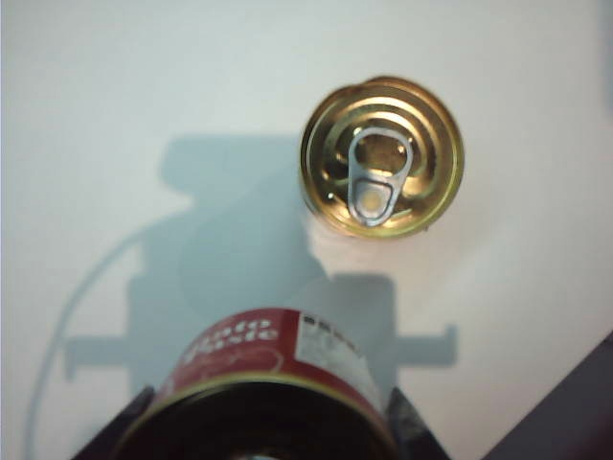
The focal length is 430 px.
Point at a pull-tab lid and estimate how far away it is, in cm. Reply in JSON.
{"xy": [381, 152], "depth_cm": 14.1}
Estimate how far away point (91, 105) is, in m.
0.211
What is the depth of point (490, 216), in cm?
21.3
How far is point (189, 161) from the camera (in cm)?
21.2
